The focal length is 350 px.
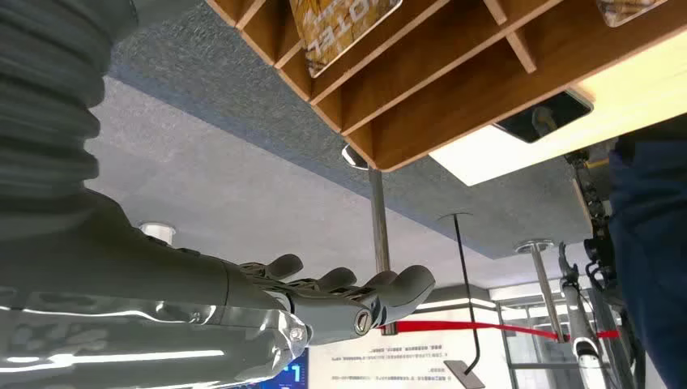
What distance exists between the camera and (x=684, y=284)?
520mm

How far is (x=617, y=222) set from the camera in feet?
2.110

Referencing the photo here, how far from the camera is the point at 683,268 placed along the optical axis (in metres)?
0.524
